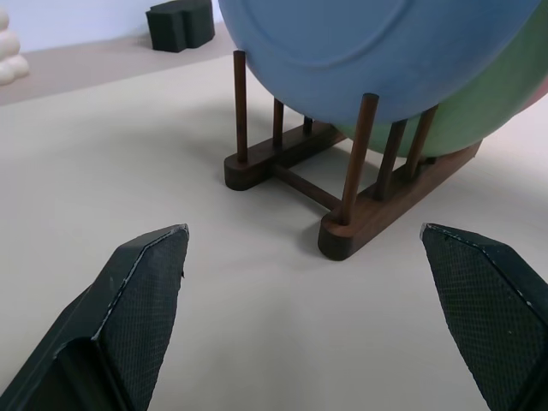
How far into the scene is the point at [446, 285], counting from the camera, in centimeters? Answer in JSON.
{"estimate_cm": 9.0}
The point at [503, 369] and the point at [271, 255]: which of them is farther from the lens? Answer in JSON.
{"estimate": "point at [271, 255]"}
Now find how far the point at [252, 38] is from the point at [271, 255]. In centimeters, please. Answer in JSON.
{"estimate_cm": 13.1}
